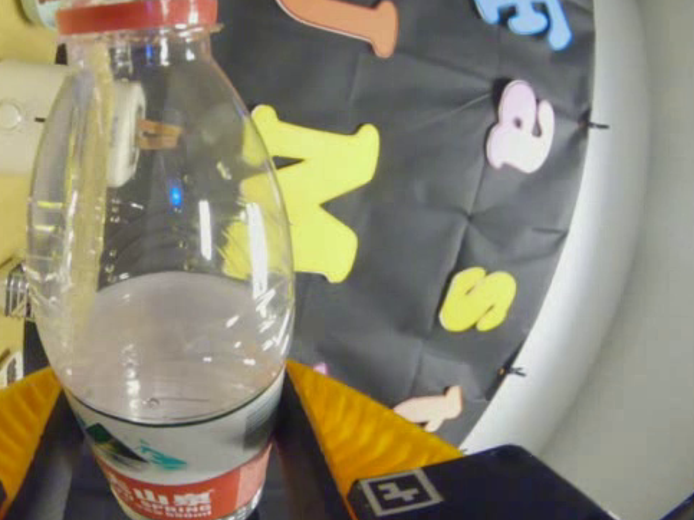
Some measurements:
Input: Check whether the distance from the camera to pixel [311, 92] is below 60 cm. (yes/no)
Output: no
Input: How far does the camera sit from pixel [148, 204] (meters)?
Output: 0.080 m from the camera.
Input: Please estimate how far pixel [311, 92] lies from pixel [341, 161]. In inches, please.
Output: roughly 6.8 in
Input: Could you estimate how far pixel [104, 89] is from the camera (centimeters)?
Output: Maybe 7.2 cm.
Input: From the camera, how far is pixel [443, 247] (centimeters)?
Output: 118.3 cm, roughly.
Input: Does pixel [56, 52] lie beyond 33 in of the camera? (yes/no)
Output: no
